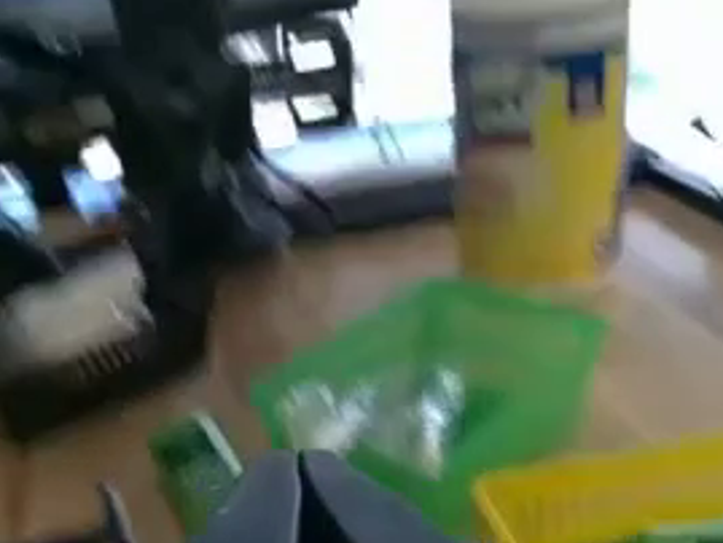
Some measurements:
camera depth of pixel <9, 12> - 45.2 in
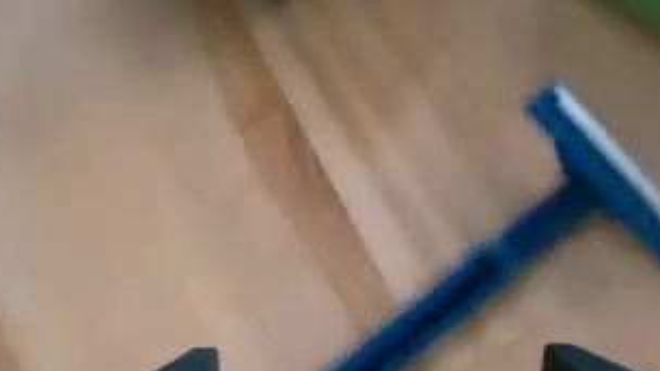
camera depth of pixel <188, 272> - 6.9 in
